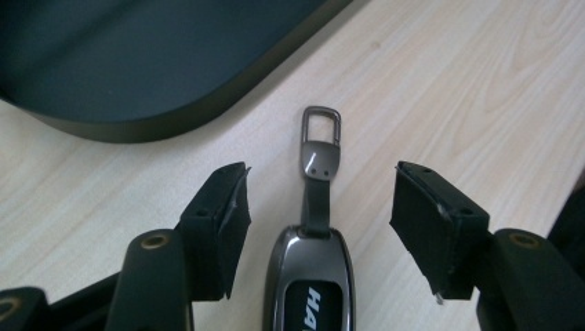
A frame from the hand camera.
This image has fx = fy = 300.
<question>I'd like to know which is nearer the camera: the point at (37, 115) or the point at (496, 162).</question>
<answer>The point at (37, 115).</answer>
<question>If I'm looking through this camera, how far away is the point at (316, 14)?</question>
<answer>Around 16.1 cm.</answer>
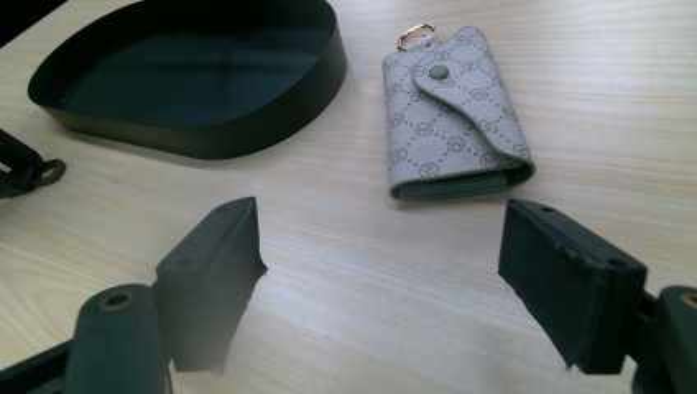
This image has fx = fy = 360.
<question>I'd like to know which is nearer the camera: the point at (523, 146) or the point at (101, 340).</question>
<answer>The point at (101, 340).</answer>
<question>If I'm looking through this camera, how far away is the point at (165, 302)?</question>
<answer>Around 6.5 cm.</answer>
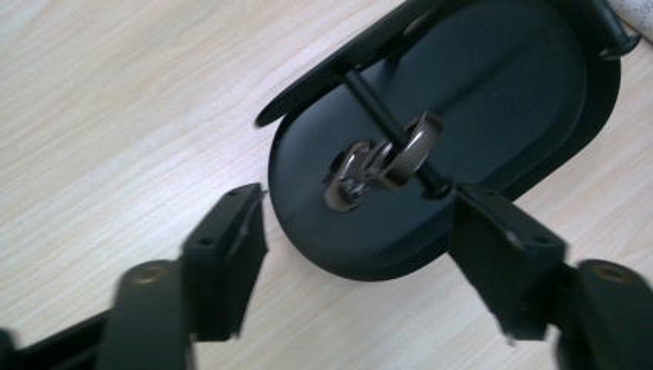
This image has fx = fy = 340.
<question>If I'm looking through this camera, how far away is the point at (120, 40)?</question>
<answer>Around 24.2 cm.</answer>
